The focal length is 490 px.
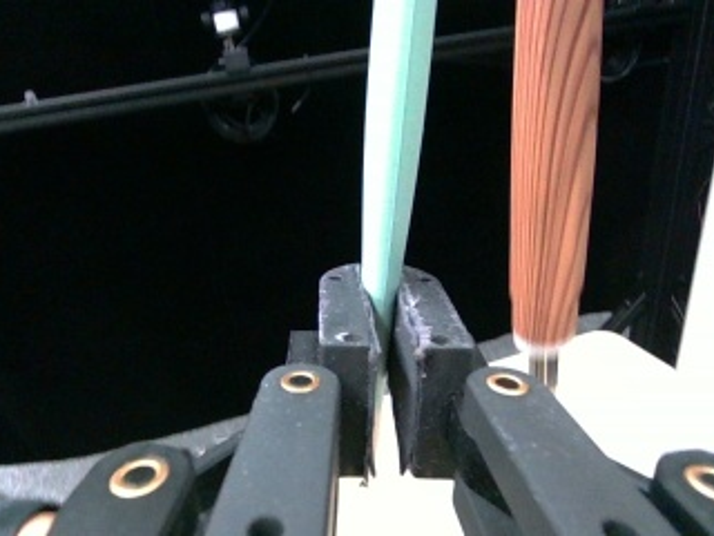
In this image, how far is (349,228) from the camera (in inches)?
45.27

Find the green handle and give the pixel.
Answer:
[398,135]

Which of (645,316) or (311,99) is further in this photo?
(645,316)

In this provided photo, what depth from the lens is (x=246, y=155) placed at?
1.01m

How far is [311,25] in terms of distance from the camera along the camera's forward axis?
966 mm

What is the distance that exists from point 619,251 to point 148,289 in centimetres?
127.6

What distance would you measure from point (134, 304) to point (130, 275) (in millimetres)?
71

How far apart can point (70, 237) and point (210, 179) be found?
0.32 m

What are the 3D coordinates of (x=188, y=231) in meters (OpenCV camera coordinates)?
(-0.367, -0.080, 1.034)

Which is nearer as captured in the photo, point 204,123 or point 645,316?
point 204,123

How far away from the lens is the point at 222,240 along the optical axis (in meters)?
1.06

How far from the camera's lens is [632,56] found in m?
1.20

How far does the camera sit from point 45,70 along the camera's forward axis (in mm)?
845

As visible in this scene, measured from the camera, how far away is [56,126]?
86.8 centimetres

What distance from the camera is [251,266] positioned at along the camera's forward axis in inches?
43.56

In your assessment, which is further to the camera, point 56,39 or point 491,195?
point 491,195

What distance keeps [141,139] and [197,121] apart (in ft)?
0.38

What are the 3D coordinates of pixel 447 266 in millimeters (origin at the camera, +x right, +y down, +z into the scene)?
(232, -3, 1275)

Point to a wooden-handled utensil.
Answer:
[554, 168]
